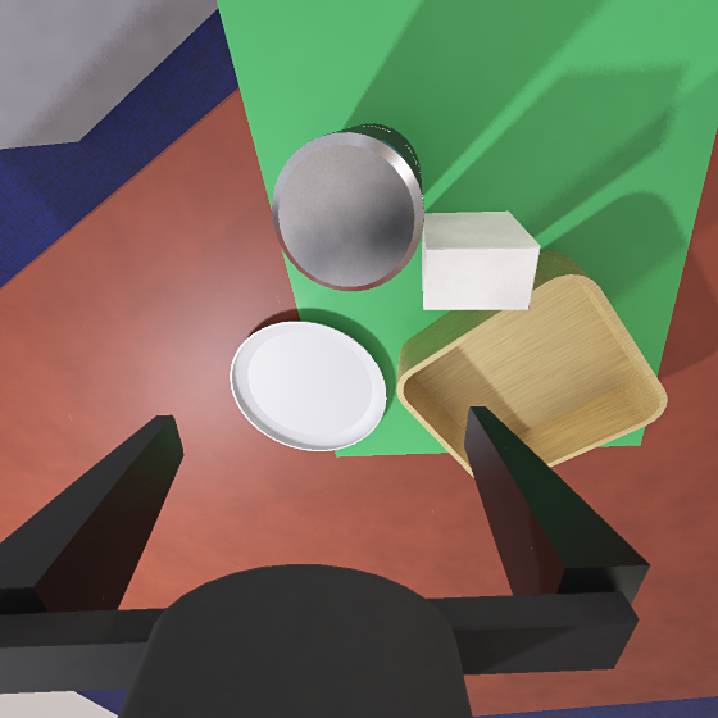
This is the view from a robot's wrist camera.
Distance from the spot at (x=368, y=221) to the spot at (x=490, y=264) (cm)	7.7
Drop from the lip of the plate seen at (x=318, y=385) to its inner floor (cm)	0.9
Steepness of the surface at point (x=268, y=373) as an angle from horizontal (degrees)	0
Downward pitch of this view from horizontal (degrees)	58
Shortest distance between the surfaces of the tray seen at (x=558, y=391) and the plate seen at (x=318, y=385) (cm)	1.5
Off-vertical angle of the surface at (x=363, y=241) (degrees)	90
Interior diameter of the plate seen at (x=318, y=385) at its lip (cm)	13.8
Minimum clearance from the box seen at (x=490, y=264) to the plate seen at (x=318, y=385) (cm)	8.0
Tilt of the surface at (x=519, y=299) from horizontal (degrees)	0
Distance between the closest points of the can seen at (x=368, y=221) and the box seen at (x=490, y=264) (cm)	0.9
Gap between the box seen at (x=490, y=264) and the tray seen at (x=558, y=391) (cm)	1.0
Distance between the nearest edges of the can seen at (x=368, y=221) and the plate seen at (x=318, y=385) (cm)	8.0
